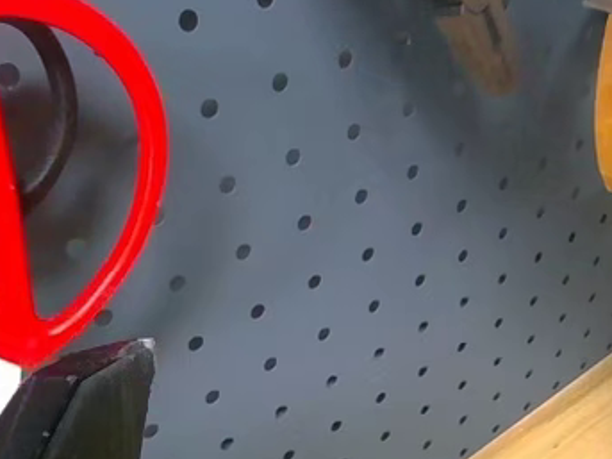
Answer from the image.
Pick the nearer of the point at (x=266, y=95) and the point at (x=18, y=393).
the point at (x=18, y=393)
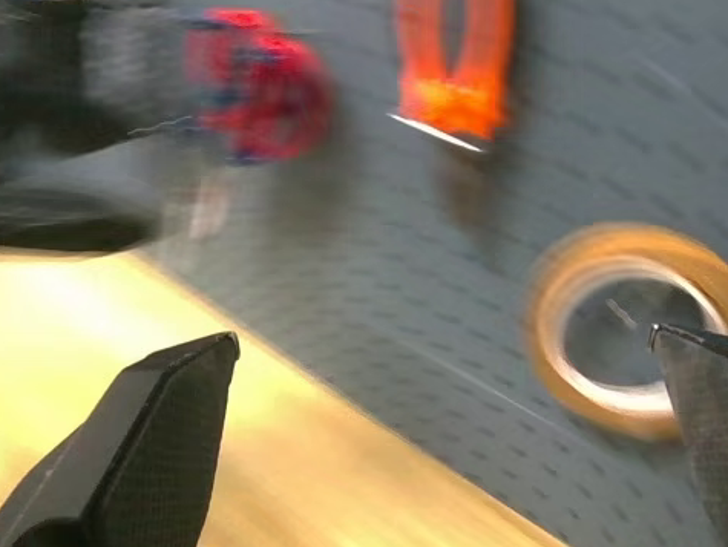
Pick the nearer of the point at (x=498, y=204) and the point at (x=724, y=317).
the point at (x=724, y=317)
